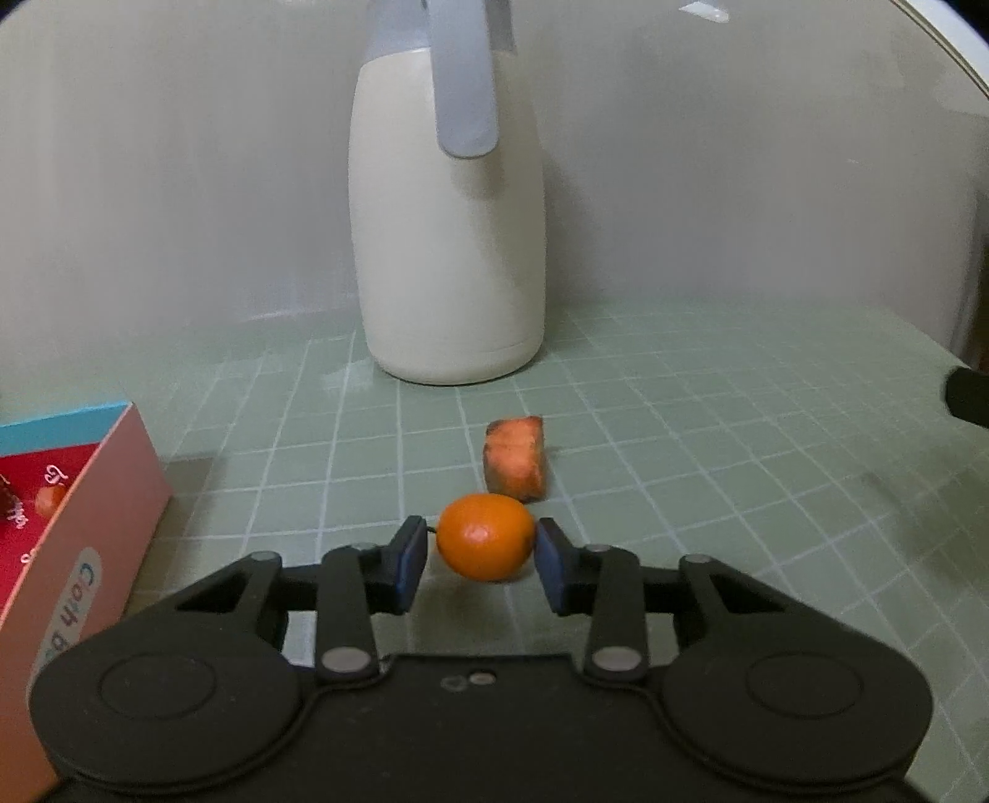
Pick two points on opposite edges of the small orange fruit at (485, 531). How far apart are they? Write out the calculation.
Real size ≈ 3.0 cm
Edge pixels: (485, 493), (485, 580)
Size in pixels = 580 - 493 = 87 px
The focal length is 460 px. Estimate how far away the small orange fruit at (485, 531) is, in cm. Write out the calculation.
Distance from the camera = focal length · real size / size in pixels = 460 · 3.0 / 87 = 15.9 cm
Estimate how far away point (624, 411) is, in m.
0.265
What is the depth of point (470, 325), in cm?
28.4
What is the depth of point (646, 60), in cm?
33.1
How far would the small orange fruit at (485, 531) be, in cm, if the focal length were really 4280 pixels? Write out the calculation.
Distance from the camera = focal length · real size / size in pixels = 4280 · 3.0 / 87 = 147.6 cm
